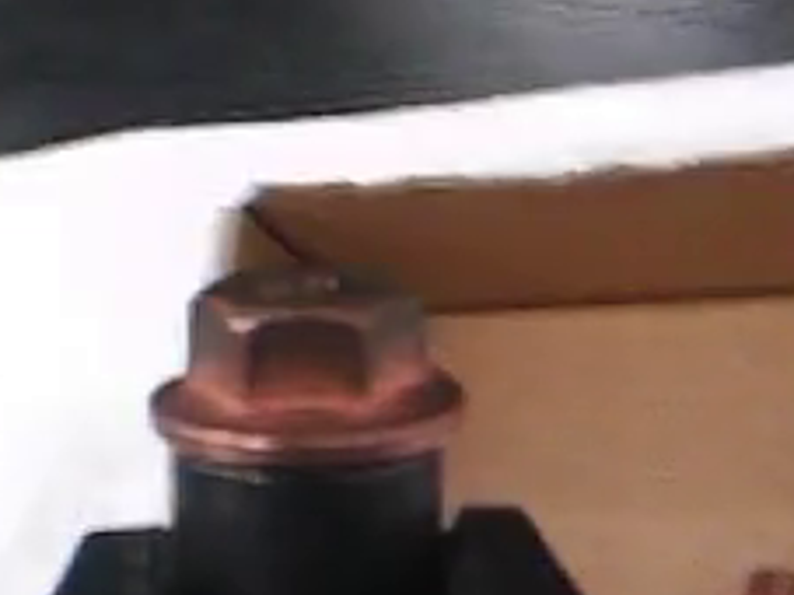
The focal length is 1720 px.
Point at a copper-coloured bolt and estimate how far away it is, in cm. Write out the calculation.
Location: (309, 358)
Edges: (187, 367), (438, 367)
Span in the image = 438 − 187 = 251 px
True span ≈ 1.6 cm
Distance from the camera = focal length × true span / span in the image = 1720 × 1.6 / 251 = 11.0 cm
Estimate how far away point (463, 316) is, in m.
0.310
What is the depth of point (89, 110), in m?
0.374
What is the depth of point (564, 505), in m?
0.288
